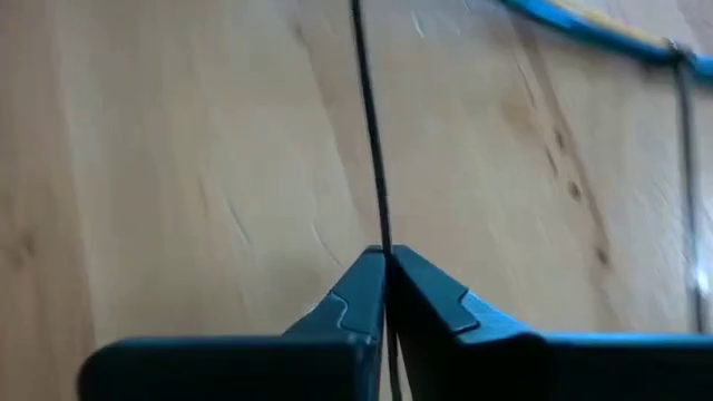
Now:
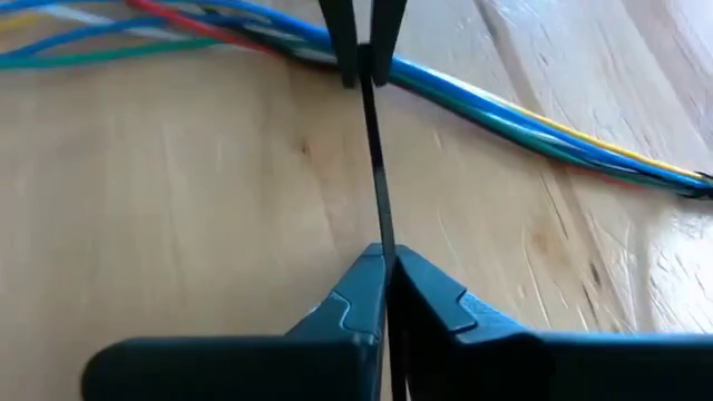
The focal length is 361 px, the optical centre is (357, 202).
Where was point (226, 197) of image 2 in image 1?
[239, 92]
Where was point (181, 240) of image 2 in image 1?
[204, 124]
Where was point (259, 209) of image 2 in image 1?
[265, 101]
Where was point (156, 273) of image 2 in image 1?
[187, 148]
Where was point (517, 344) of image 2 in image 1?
on the gripper
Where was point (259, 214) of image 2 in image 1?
[265, 105]
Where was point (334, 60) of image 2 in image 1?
out of view
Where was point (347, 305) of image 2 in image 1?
on the gripper
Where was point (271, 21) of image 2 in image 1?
out of view
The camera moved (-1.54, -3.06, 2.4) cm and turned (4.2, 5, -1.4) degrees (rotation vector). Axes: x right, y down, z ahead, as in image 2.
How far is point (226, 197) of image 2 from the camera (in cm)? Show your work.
In image 1: (239, 92)
Lens distortion: small
Corrected for the turn = (239, 92) rotated by (-4.2, -5, 1.4) degrees = (208, 114)
Disparity in y = 114 − 197 = -83 px
Pixels from centre = 114 − 202 = -88 px
Depth = (focal length × move down − pixels from centre × move ahead) ÷ disparity = (361 × (-3.06) − (-88) × 2.4) ÷ (-83) = (-1104.66 − (-211.2)) ÷ (-83) = -893.46 ÷ (-83) = 10.8 cm
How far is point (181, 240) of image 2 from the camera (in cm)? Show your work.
In image 1: (204, 124)
Lens distortion: small
Corrected for the turn = (204, 124) rotated by (-4.2, -5, 1.4) degrees = (169, 144)
Disparity in y = 144 − 240 = -96 px
Pixels from centre = 144 − 202 = -58 px
Depth = (focal length × move down − pixels from centre × move ahead) ÷ disparity = (361 × (-3.06) − (-58) × 2.4) ÷ (-96) = (-1104.66 − (-139.2)) ÷ (-96) = -965.46 ÷ (-96) = 10.1 cm
